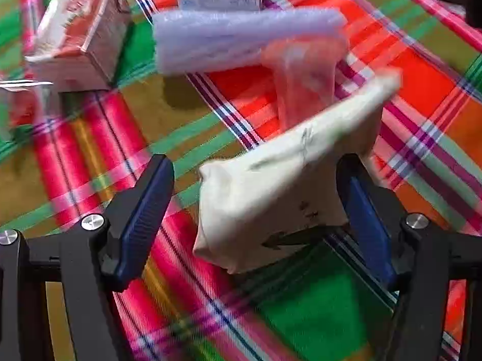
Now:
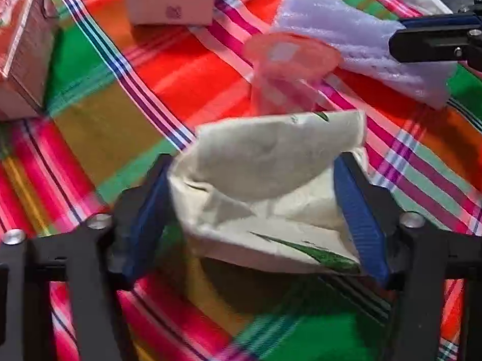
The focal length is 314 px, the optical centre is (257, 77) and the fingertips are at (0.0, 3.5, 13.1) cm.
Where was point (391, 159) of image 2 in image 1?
[412, 145]
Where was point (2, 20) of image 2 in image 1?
[82, 10]
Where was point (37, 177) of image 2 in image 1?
[100, 135]
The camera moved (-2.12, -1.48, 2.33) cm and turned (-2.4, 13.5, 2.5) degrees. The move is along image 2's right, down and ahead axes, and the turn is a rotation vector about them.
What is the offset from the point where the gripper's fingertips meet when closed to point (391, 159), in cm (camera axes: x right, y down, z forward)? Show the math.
Same point in image 1: (412, 145)
Lens distortion: large, but it mostly cancels out here
With the camera's turn undone = (412, 145) rotated by (2.4, -13.5, -2.5) degrees = (330, 122)
Disparity in x = 330 - 391 = -61 px
Pixels from centre = 330 - 257 = 73 px
Depth = (focal length · move right - pixels from centre · move ahead) / disparity = (314 · (-2.12) - 73 · 2.33) / (-61) = (-665.68 - 170.09) / (-61) = -835.77 / (-61) = 13.7 cm
Right of the camera ≈ 6.4 cm
Down from the camera ≈ 3.9 cm
From the fingertips = (right, down, depth) - fingertips = (6.4, 3.9, 13.7) - (0.0, 3.5, 13.1) = (6.4, 0.4, 0.6) cm
Would the fingertips close on that exact spot? no
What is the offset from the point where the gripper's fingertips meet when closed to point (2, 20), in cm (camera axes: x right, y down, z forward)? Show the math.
Same point in image 1: (82, 10)
Lens distortion: too large to triangulate
Depth by eye ≈ 11.8 cm
Right of the camera ≈ -12.9 cm
Down from the camera ≈ -2.9 cm
From the fingertips = (right, down, depth) - fingertips = (-12.9, -2.9, 11.8) - (0.0, 3.5, 13.1) = (-12.9, -6.4, -1.3) cm
Would the fingertips close on that exact spot? no
